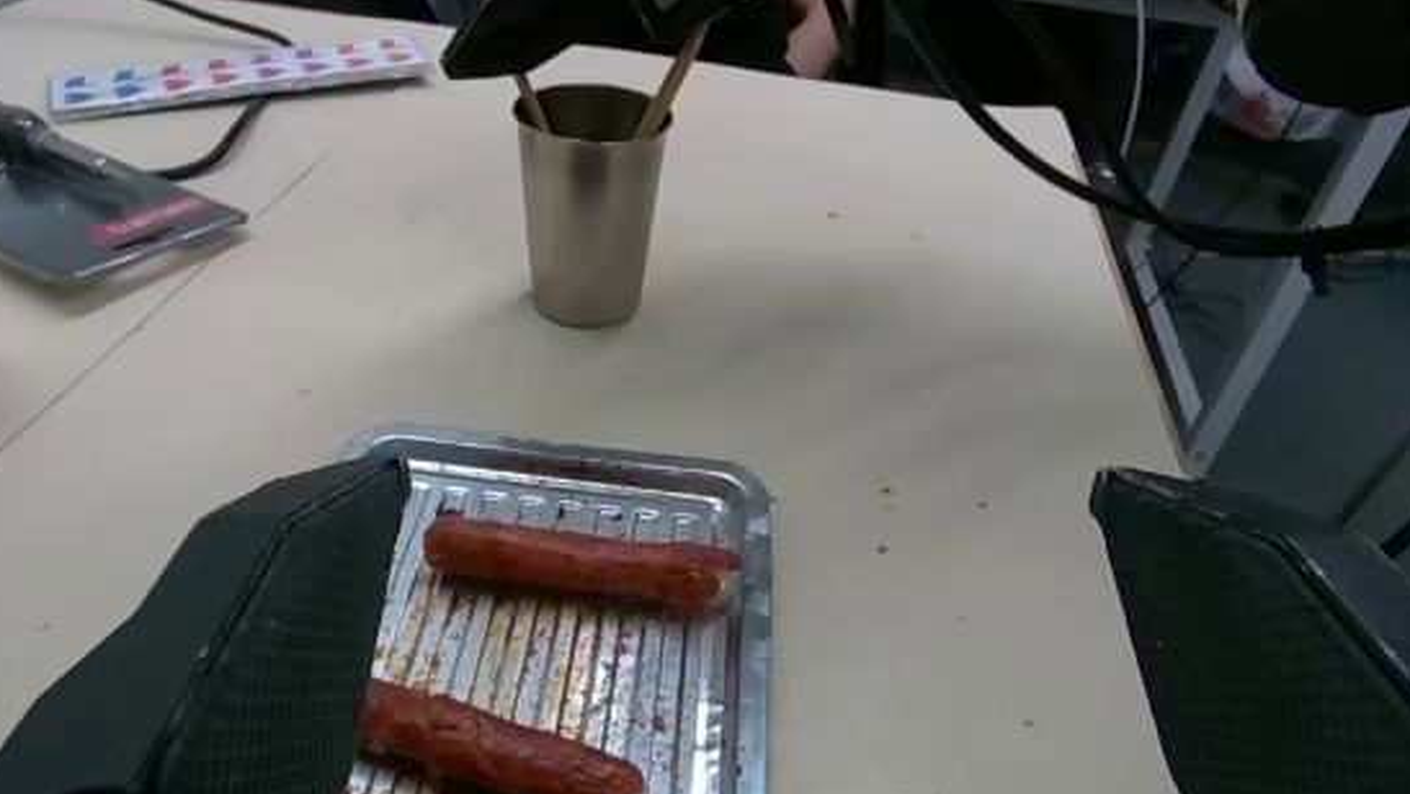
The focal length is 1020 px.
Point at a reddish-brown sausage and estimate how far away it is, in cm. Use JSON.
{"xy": [686, 578], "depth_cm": 31.7}
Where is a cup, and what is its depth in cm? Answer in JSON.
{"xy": [589, 174], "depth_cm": 40.4}
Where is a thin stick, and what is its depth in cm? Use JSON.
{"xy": [663, 101], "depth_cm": 39.7}
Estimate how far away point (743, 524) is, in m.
0.35
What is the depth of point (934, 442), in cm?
39.8
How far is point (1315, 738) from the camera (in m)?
0.07
